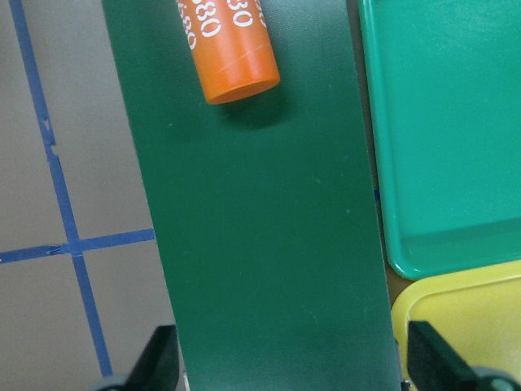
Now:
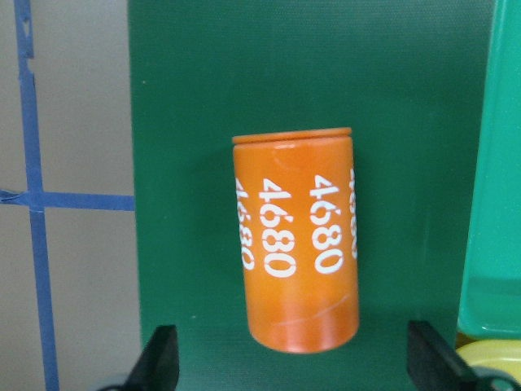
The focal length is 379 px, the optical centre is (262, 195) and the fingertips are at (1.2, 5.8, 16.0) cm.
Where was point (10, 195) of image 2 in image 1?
[55, 248]
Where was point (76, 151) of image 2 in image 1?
[99, 204]
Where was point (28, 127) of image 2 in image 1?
[60, 194]
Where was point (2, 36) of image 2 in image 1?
[29, 133]
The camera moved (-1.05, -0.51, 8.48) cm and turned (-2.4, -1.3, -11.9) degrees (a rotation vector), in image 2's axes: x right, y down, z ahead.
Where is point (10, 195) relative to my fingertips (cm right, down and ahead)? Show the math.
Same point in image 1: (55, 248)
Lens distortion: small
Without the rotation = (55, 248) rotated by (2.4, 1.3, 11.9) degrees = (62, 189)
Parallax in x = 62 − 10 = 52 px
Pixels from centre = 62 − 262 = -200 px
Depth = (focal length × move right − pixels from centre × move ahead) ÷ parallax = (379 × (-1.05) − (-200) × 8.48) ÷ 52 = (-397.95 − (-1696)) ÷ 52 = 1298.05 ÷ 52 = 25.0 cm
Right of the camera = (x − centre x) × depth ÷ focal length = (10 − 262) × 25.0 ÷ 379 = -16.6 cm
Down from the camera = (y − centre y) × depth ÷ focal length = (195 − 195) × 25.0 ÷ 379 = 0.0 cm
Offset = (right, down, depth) − fingertips = (-16.6, 0.0, 25.0) − (1.2, 5.8, 16.0) = (-17.8, -5.8, 9.0) cm
Between the fingers? no
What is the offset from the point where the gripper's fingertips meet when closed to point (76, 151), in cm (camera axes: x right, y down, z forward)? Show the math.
Same point in image 1: (99, 204)
Lens distortion: small
Without the rotation = (99, 204) rotated by (2.4, 1.3, 11.9) degrees = (112, 156)
Parallax in x = 112 − 76 = 36 px
Pixels from centre = 112 − 262 = -150 px
Depth = (focal length × move right − pixels from centre × move ahead) ÷ parallax = (379 × (-1.05) − (-150) × 8.48) ÷ 36 = (-397.95 − (-1272)) ÷ 36 = 874.05 ÷ 36 = 24.3 cm
Right of the camera = (x − centre x) × depth ÷ focal length = (76 − 262) × 24.3 ÷ 379 = -11.9 cm
Down from the camera = (y − centre y) × depth ÷ focal length = (151 − 195) × 24.3 ÷ 379 = -2.8 cm
Offset = (right, down, depth) − fingertips = (-11.9, -2.8, 24.3) − (1.2, 5.8, 16.0) = (-13.1, -8.6, 8.3) cm
Between the fingers? no
